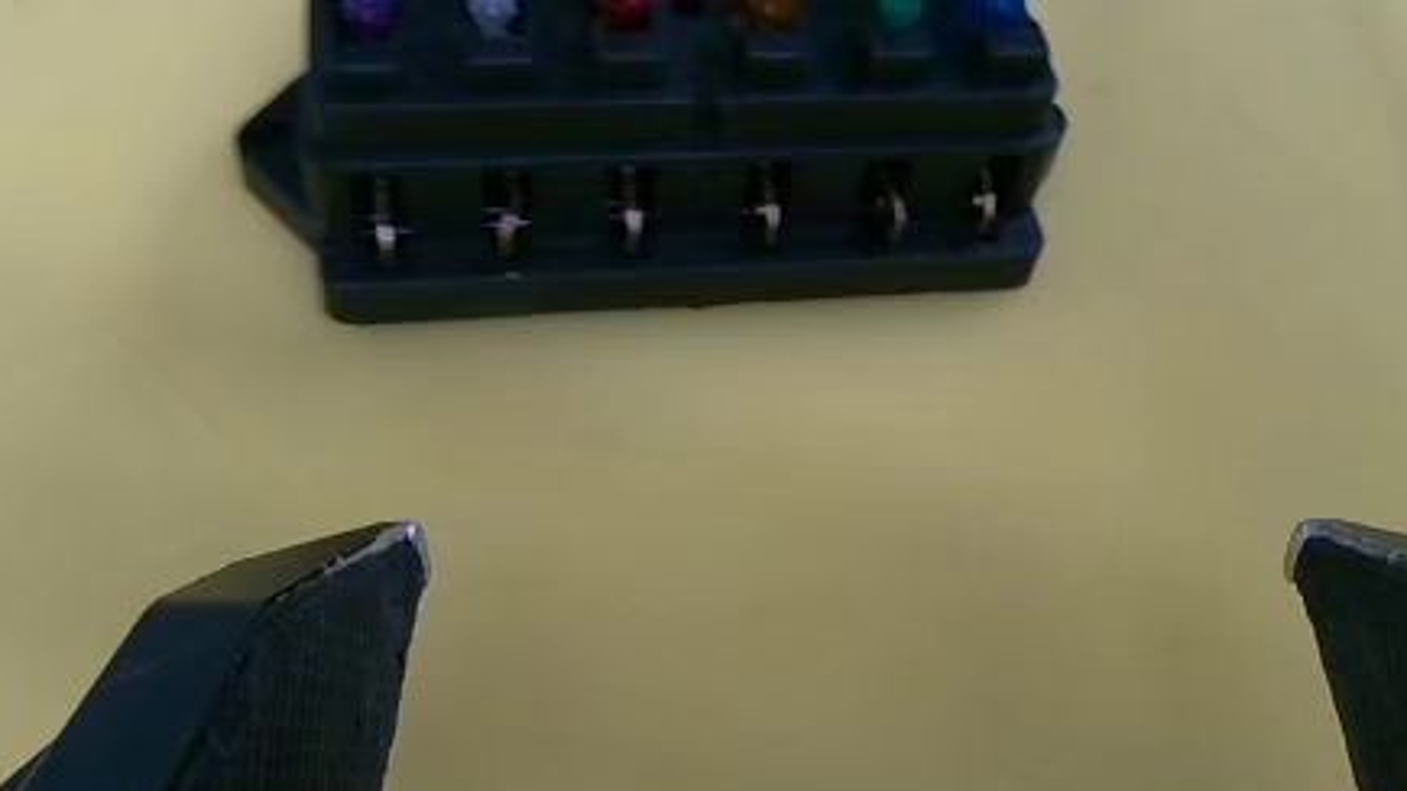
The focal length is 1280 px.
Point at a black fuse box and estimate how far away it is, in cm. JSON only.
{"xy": [549, 160], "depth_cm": 14.8}
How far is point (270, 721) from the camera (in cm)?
7.2
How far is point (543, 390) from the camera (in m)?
0.158
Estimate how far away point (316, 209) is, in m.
0.150
